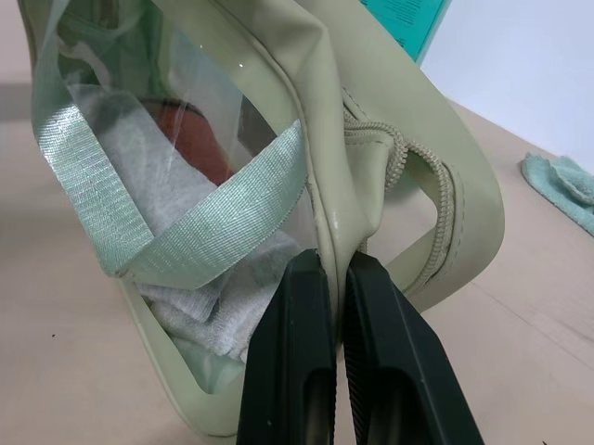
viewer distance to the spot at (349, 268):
0.080 metres
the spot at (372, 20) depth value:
0.112 metres
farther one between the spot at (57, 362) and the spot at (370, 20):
the spot at (57, 362)
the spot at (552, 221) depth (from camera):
0.406 metres
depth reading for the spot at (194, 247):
0.113 metres
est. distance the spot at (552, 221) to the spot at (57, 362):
0.471 metres
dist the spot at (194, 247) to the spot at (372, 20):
0.089 metres
